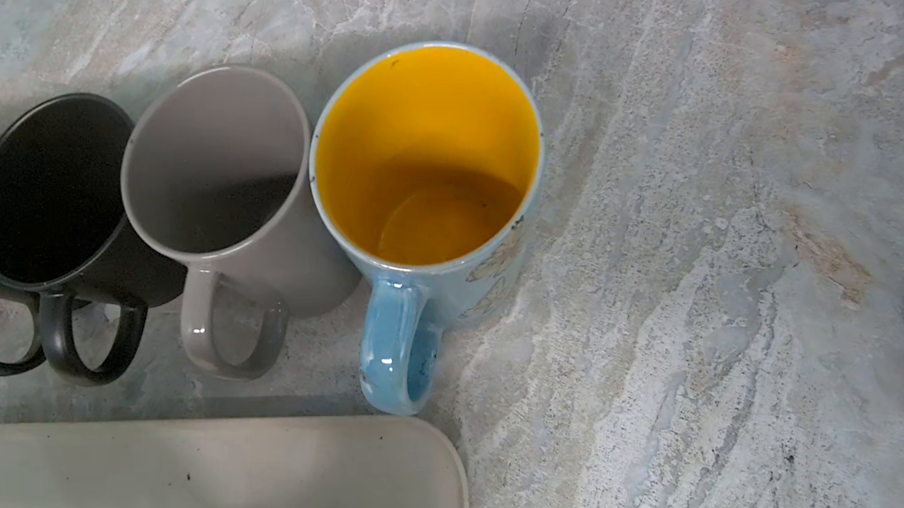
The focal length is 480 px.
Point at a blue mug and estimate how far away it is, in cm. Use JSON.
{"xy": [425, 156], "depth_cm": 25.1}
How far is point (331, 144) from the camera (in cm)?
18.7
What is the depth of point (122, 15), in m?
0.377
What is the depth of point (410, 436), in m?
0.251
